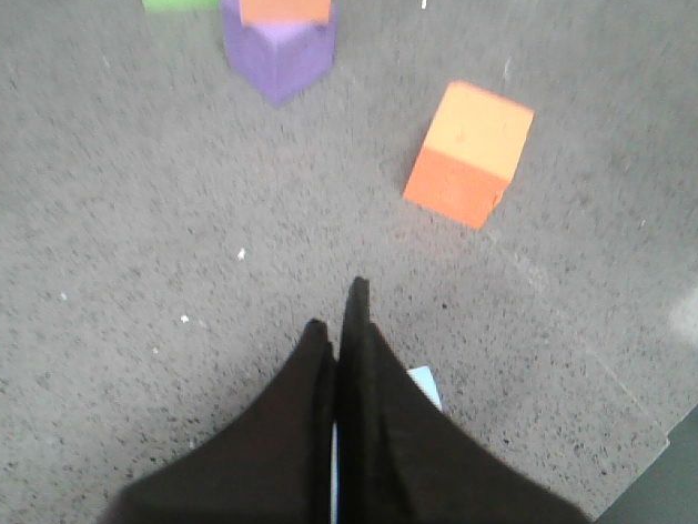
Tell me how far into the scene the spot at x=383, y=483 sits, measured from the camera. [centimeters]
I'd estimate 7.0 centimeters.

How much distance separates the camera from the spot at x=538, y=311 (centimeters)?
It's roughly 36.2 centimeters from the lens.

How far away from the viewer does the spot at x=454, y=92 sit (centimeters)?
Depth: 35.7 centimeters.

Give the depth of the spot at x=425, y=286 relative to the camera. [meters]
Maybe 0.359 meters.

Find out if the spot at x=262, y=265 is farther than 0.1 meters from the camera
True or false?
true

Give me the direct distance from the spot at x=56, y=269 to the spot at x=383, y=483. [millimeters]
Somewhere around 322 millimeters.

